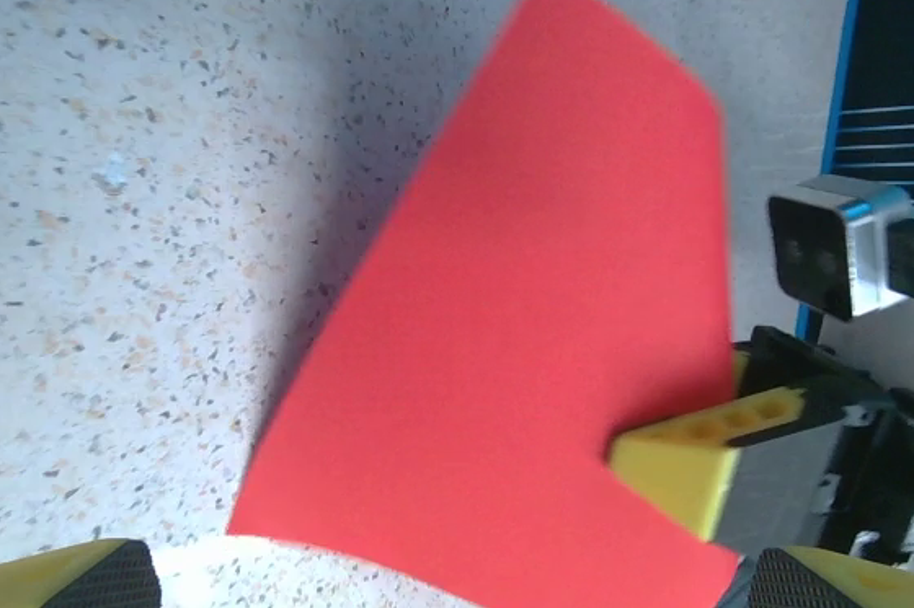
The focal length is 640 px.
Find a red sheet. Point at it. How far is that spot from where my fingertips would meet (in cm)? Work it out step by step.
Where the fingertips would meet: at (452, 572), depth ≈ 9.3 cm
Red sheet: at (510, 357), depth ≈ 19.6 cm
Forward = object depth − fingertip depth = 19.6 − 9.3 = 10.3 cm
Right of the fingertips ≈ 1.9 cm
Down from the fingertips ≈ -2.9 cm
Straight-line distance = √(forward² + right² + down²) = √(10.3² + 1.9² + (-2.9)²) = 10.9 cm
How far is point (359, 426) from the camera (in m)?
0.200
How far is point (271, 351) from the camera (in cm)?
20.2
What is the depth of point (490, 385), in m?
0.199
